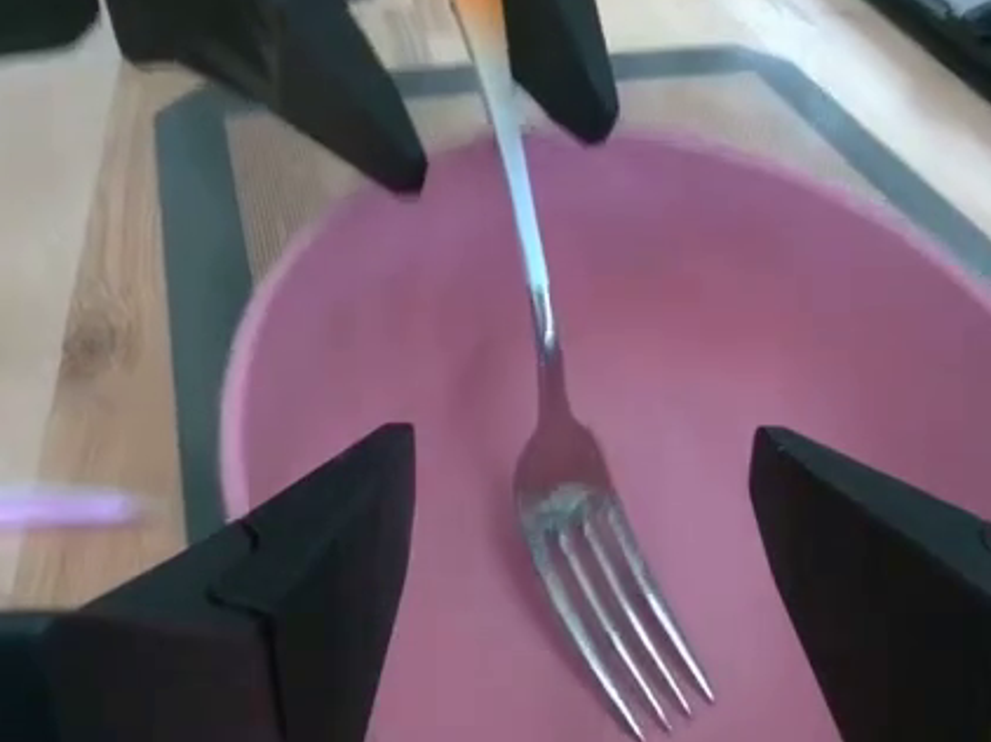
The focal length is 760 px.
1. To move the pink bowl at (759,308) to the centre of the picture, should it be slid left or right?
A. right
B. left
B
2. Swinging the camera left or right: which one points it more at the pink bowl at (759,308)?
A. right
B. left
A
